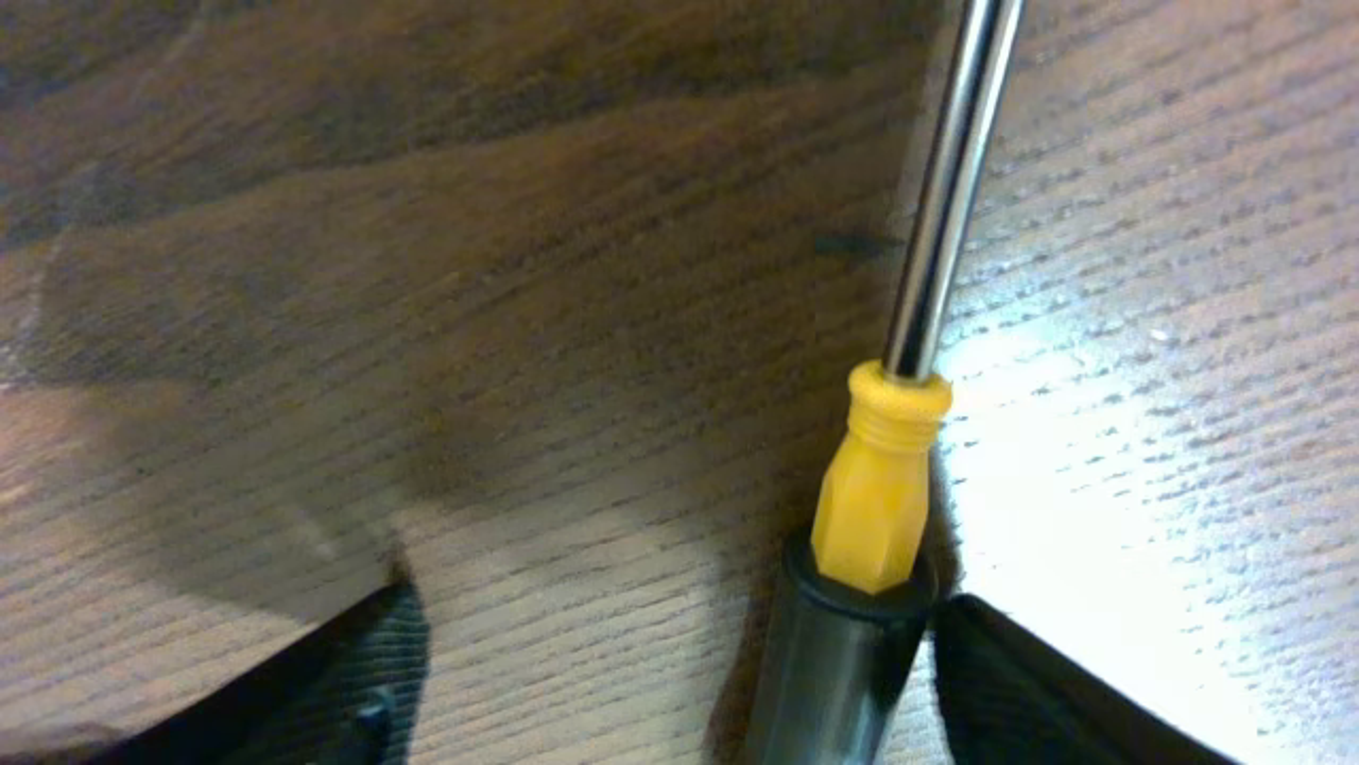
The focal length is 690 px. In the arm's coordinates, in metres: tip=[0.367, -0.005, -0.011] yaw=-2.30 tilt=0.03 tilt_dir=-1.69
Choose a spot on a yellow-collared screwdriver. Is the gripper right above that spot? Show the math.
Yellow-collared screwdriver: at (856, 587)
Spot straight below the gripper: (677, 615)
Gap right in the image ≈ 0.019 m
Gap up in the image ≈ 0.017 m
Image right, in the arm's axes = (cos(yaw), sin(yaw)) = (cos(-2.30), sin(-2.30)) = (-0.666, -0.746)
Image up, in the arm's axes = (-sin(yaw), cos(yaw)) = (0.746, -0.666)
Move = gap right * image right + gap up * image up = 0.019 * (-0.666, -0.746) + 0.017 * (0.746, -0.666) = (0.000, -0.025) m
Target = tip + move = (0.367, -0.005) + (0.000, -0.025) = (0.367, -0.030) m
Length of the move = sqrt(0.000^2 + (-0.025)^2) = 0.025 m
Lined up (within 0.02 m)? 0.025 >= 0.02, so no
